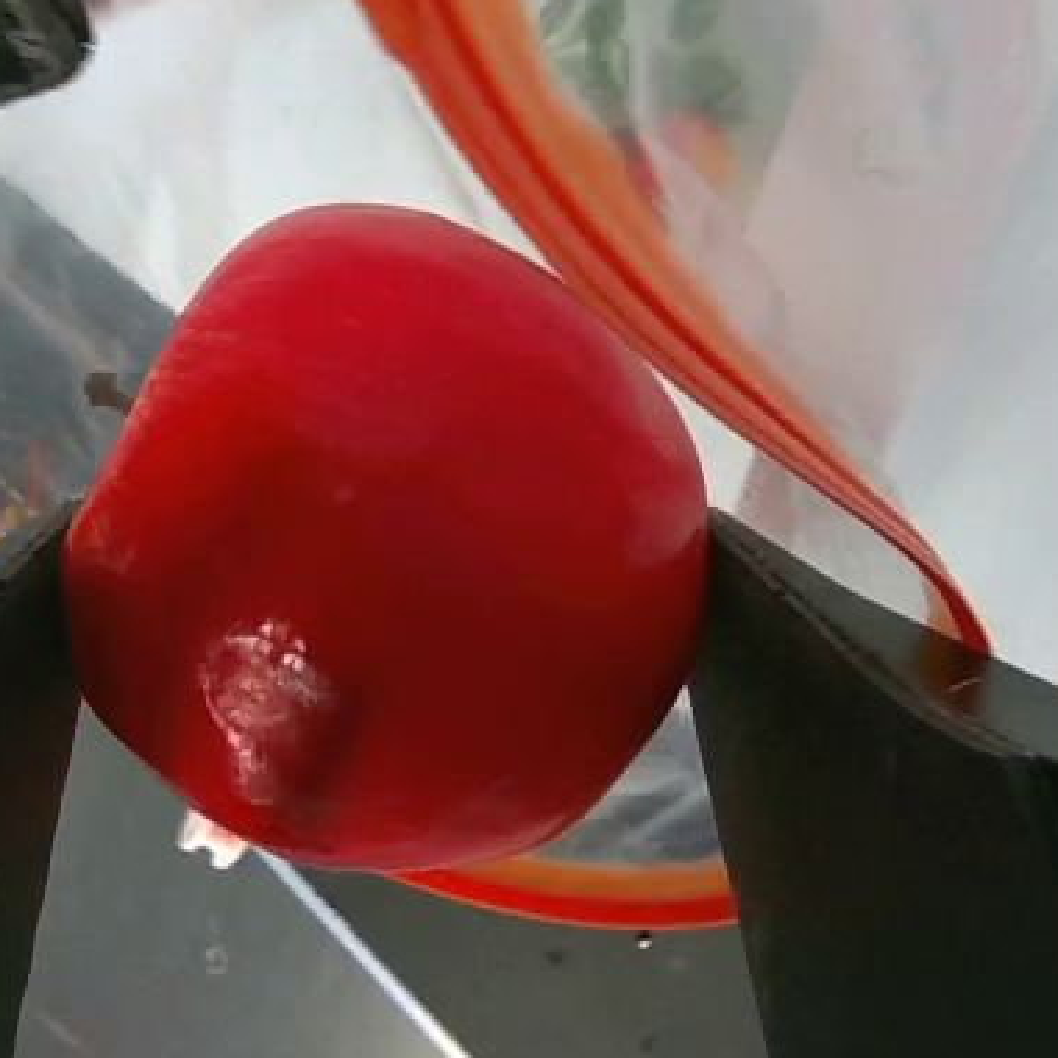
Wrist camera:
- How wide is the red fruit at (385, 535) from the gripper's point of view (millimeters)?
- 67mm
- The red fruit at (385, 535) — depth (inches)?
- 4in
